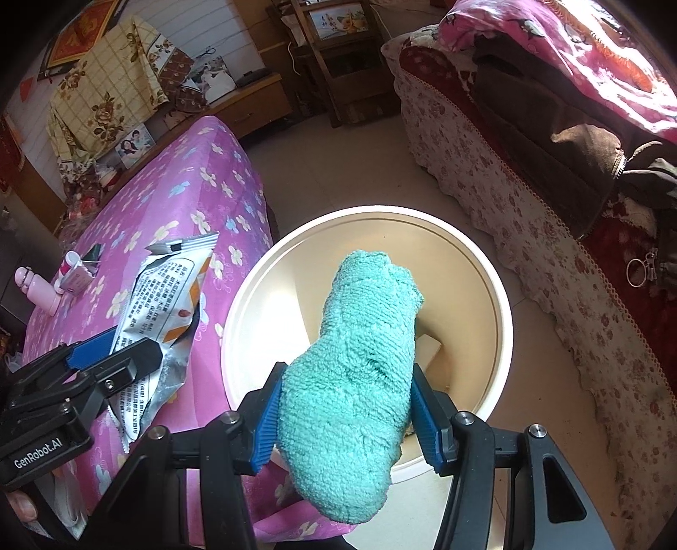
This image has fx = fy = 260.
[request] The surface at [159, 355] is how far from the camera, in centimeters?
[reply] 11.3 cm
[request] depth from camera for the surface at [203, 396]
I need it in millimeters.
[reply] 172 mm
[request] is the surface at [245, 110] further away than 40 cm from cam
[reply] Yes
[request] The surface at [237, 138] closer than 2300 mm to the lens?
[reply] Yes
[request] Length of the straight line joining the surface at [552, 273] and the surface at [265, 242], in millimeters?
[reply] 580 mm
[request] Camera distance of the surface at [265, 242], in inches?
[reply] 21.1 in
